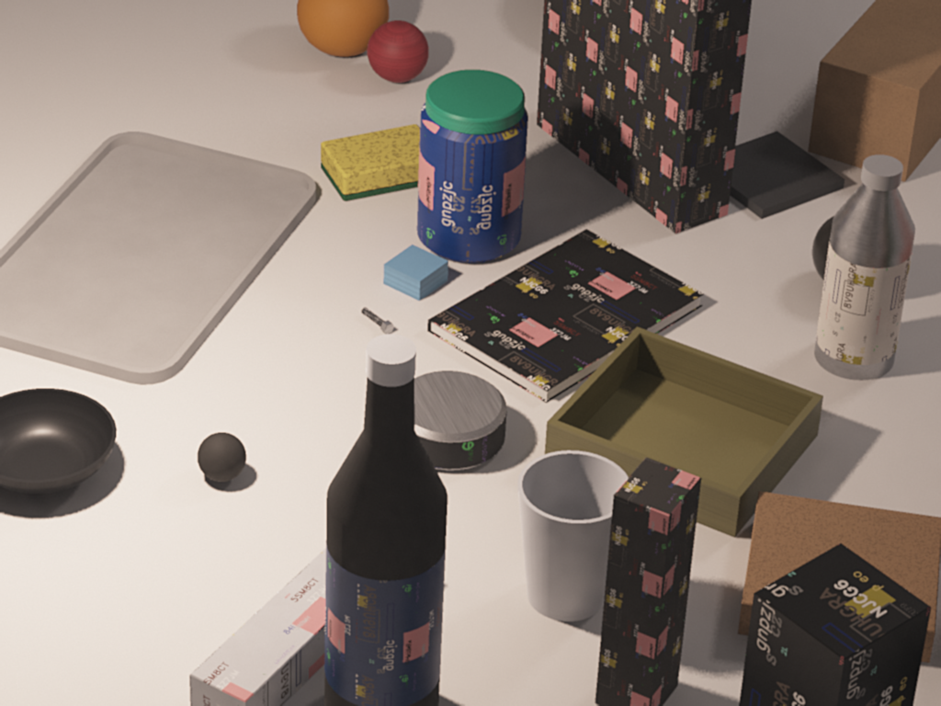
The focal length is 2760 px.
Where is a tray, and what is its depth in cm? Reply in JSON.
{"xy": [691, 422], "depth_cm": 209.6}
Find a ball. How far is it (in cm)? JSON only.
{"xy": [398, 51], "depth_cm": 244.6}
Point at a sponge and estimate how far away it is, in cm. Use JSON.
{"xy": [372, 162], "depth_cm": 232.6}
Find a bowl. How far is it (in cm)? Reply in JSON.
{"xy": [51, 439], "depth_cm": 204.7}
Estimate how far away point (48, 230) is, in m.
2.269
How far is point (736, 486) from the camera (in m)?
2.036
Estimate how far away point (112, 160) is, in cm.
235.7
